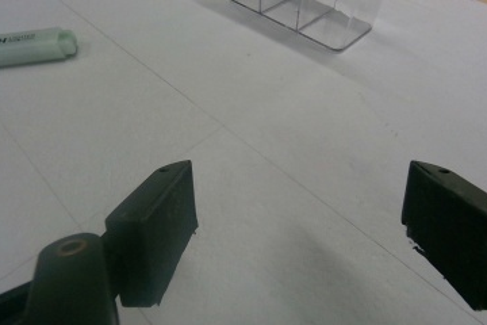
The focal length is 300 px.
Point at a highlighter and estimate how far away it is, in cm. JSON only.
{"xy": [27, 46], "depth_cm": 20.0}
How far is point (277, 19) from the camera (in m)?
0.256
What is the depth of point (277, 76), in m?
0.218
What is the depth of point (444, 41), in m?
0.257
